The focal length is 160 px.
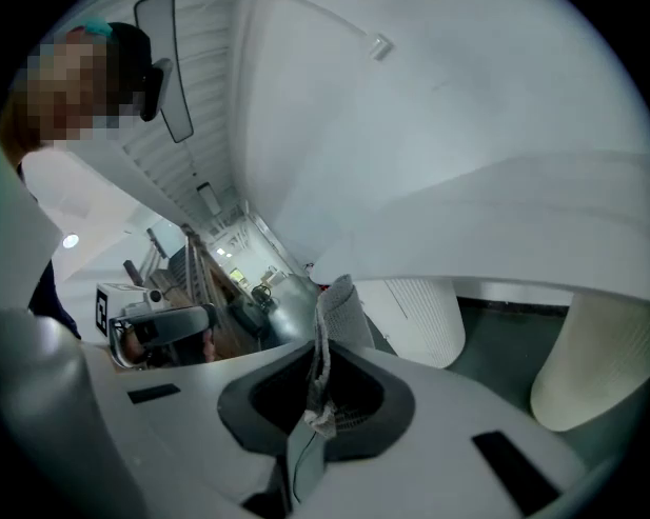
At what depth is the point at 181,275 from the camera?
8.934 ft

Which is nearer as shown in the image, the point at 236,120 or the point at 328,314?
the point at 328,314

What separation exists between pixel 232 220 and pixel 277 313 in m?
2.710

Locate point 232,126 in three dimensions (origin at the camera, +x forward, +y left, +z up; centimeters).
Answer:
(126.3, 99.2, 142.2)

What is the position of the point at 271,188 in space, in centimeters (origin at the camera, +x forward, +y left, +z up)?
(166.7, 60.9, 80.0)

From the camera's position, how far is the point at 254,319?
2049mm

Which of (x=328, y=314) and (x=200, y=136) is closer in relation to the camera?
(x=328, y=314)

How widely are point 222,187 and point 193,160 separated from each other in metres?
1.044

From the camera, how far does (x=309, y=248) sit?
2.132 metres

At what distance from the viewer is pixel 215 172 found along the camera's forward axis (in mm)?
1935

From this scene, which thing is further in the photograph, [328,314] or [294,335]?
[294,335]

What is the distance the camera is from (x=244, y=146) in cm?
139.5

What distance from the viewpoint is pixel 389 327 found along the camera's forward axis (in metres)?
0.552

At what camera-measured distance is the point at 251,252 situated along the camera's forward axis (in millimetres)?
4803

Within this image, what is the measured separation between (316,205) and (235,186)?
231.6 cm

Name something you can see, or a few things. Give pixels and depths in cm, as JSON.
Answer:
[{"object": "cloth", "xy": [339, 313], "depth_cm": 12.0}]

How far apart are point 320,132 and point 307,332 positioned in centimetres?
176.5

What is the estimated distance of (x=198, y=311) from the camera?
0.133 m
